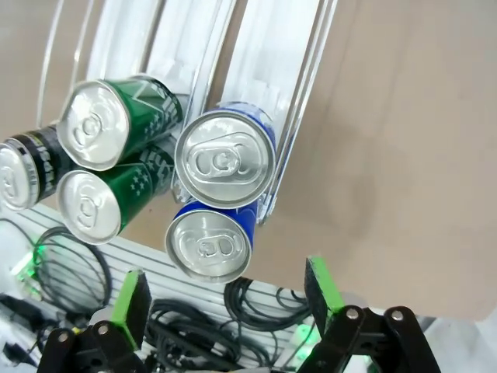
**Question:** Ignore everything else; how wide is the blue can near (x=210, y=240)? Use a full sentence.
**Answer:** The width of the blue can near (x=210, y=240) is 5.2 cm.

